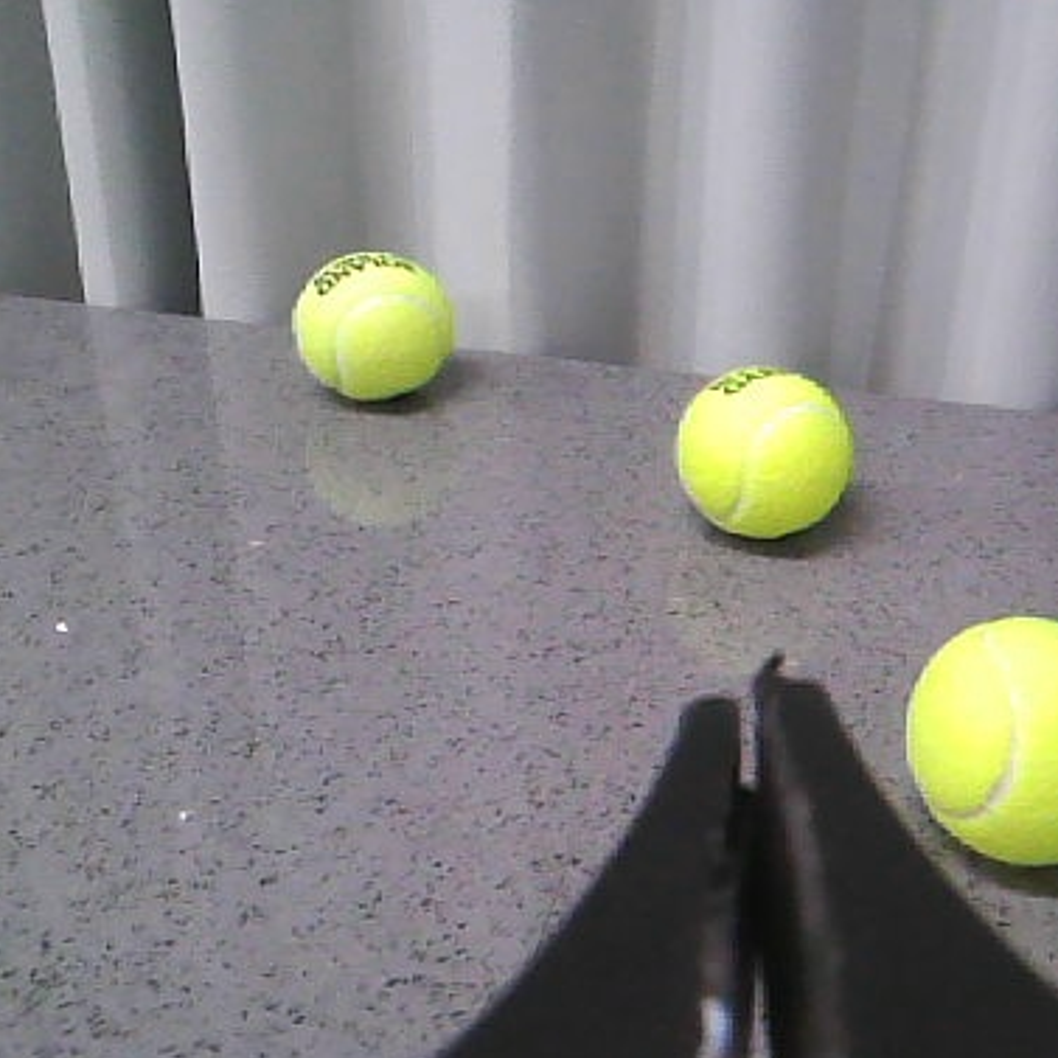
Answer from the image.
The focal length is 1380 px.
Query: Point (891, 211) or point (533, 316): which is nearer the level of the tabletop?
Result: point (533, 316)
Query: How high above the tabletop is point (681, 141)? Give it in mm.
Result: 106 millimetres
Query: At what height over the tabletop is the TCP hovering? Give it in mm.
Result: 191 millimetres
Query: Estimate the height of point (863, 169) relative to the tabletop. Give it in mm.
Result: 100 millimetres
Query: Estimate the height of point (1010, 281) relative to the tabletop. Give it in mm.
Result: 59 millimetres
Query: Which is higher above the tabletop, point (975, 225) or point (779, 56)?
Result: point (779, 56)
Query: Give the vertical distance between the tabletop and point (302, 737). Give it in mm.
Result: 0 millimetres
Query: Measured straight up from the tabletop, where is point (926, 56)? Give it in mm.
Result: 154 millimetres
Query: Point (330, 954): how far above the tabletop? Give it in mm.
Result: 0 millimetres
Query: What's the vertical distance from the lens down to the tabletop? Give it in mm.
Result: 269 millimetres
